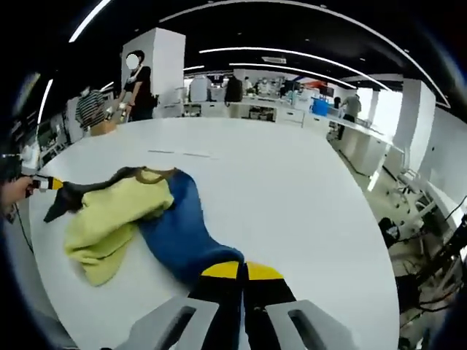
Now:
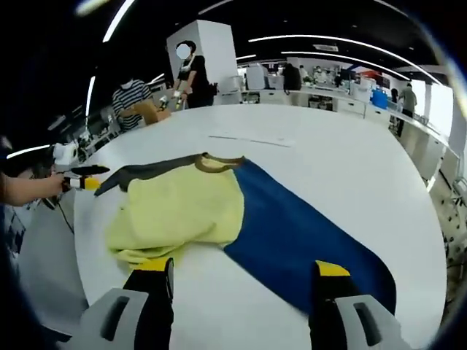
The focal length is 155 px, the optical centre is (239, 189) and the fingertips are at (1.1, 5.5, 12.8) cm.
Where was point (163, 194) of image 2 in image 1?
[109, 203]
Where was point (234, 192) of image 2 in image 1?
[167, 200]
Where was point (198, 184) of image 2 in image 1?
[137, 193]
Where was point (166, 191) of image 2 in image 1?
[112, 200]
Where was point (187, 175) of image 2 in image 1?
[129, 186]
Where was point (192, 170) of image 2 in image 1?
[132, 182]
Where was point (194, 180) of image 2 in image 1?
[134, 190]
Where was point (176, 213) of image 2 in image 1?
[121, 218]
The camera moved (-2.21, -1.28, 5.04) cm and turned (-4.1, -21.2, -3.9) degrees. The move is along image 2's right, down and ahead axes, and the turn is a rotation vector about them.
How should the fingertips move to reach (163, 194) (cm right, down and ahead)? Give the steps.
Same point in image 1: (109, 203)
Lens distortion: too large to triangulate
Depth ≈ 27.2 cm
Right of the camera ≈ -14.7 cm
Down from the camera ≈ 1.0 cm
Offset = (right, down, depth) − fingertips = (-14.7, 1.0, 27.2) − (1.1, 5.5, 12.8) = (-15.8, -4.5, 14.4) cm
Would closing now pinch that exact spot? no
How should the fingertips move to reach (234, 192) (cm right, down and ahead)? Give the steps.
Same point in image 1: (167, 200)
Lens distortion: small
Without the rotation = (167, 200) rotated by (4.1, 21.2, 3.9) degrees = (229, 186)
Disparity in y = 186 − 192 = -6 px, too small to triangulate
Depth ≈ 25.2 cm
Right of the camera = (x − centre x) × depth / focal length = (234 − 239) × 25.2 / 155 = -0.8 cm
Down from the camera = (y − centre y) × depth / focal length = (192 − 189) × 25.2 / 155 = 0.5 cm
Offset = (right, down, depth) − fingertips = (-0.8, 0.5, 25.2) − (1.1, 5.5, 12.8) = (-1.9, -5.0, 12.4) cm
Would closing now pinch that exact spot? no
